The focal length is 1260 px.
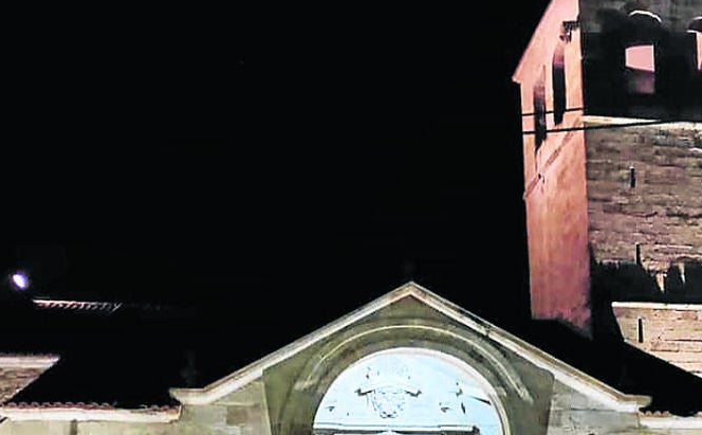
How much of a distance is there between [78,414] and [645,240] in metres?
10.1

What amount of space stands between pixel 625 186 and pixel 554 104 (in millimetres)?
2607

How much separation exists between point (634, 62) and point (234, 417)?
1135 cm

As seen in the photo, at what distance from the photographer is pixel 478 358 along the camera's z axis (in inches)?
645

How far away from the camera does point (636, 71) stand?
23166 mm

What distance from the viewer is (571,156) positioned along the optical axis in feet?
71.6

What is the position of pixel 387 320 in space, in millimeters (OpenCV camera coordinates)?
(471, 1326, 16292)

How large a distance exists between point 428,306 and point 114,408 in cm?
419

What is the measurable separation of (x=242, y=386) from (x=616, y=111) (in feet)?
28.6

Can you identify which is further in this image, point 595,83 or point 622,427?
point 595,83

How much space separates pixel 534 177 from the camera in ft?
81.0

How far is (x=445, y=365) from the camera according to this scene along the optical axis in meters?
16.6

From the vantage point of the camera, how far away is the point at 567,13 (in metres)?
22.3

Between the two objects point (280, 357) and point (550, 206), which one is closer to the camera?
point (280, 357)

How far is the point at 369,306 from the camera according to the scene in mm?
16154

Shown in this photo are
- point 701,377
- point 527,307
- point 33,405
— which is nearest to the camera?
point 33,405

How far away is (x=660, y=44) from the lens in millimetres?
21765

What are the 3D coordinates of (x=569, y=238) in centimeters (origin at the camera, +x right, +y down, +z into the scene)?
(382, 37, 2208)

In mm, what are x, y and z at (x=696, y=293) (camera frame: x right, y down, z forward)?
(5691, 1256, 20798)

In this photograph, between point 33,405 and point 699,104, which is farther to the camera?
point 699,104

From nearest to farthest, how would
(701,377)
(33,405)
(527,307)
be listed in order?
(33,405) < (701,377) < (527,307)

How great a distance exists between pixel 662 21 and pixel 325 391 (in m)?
9.77

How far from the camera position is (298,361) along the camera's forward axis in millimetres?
16141
